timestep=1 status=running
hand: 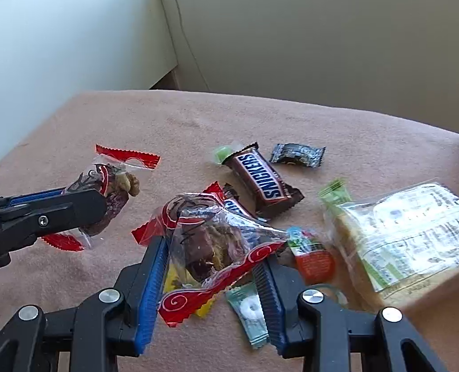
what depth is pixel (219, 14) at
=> Approx. 61.6 cm
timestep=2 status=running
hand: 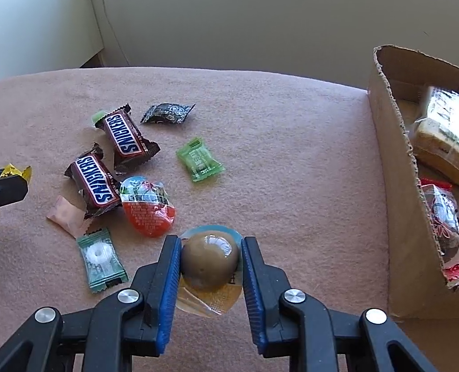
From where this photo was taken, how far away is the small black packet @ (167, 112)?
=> Approx. 24.9 cm
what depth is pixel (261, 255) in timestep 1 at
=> Approx. 9.8 cm
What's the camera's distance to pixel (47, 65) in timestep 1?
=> Approx. 41.0 cm
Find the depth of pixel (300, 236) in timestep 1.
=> Approx. 18.4 cm
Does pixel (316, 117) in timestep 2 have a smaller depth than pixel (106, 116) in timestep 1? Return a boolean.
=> True
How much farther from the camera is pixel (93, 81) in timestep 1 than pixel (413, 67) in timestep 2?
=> 29.6 cm
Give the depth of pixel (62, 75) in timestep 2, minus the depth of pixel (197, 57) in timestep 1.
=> -39.0 cm
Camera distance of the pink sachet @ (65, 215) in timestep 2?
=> Approx. 18.6 cm
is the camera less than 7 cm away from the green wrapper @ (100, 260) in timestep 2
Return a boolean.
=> False
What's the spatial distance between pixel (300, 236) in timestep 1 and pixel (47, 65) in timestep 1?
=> Approx. 53.0 cm
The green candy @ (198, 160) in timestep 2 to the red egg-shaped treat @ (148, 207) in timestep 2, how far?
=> Approx. 5.8 cm
